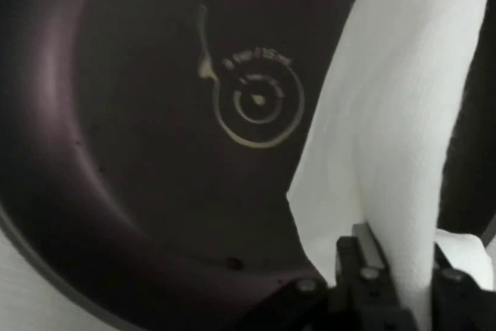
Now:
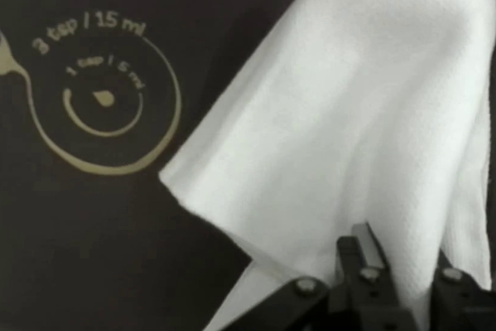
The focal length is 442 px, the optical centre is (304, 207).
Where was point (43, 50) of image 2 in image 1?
[229, 67]
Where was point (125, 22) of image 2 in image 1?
[279, 56]
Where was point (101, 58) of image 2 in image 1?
[261, 76]
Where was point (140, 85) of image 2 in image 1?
[281, 95]
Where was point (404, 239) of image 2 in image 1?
moved
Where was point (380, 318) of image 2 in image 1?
on the gripper
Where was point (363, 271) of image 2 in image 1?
on the gripper
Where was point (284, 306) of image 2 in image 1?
on the gripper
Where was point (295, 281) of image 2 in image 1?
on the gripper
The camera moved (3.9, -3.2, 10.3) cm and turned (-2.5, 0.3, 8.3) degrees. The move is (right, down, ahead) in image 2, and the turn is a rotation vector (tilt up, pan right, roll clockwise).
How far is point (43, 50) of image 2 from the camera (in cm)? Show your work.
Match in image 1: (229, 67)
Lens distortion: small
Corrected for the turn = (229, 67) rotated by (2.5, -0.3, -8.3) degrees = (204, 58)
Parallax in x = 204 - 43 = 161 px
Pixels from centre = 204 - 304 = -100 px
Depth = (focal length * move right - pixels from centre * move ahead) / parallax = (442 * 3.9 - (-100) * 10.3) / 161 = (1723.8 - (-1030)) / 161 = 2753.8 / 161 = 17.1 cm
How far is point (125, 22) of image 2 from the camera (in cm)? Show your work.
Match in image 1: (279, 56)
Lens distortion: small
Corrected for the turn = (279, 56) rotated by (2.5, -0.3, -8.3) degrees = (253, 40)
Parallax in x = 253 - 125 = 128 px
Pixels from centre = 253 - 304 = -51 px
Depth = (focal length * move right - pixels from centre * move ahead) / parallax = (442 * 3.9 - (-51) * 10.3) / 128 = (1723.8 - (-525.3)) / 128 = 2249.1 / 128 = 17.6 cm
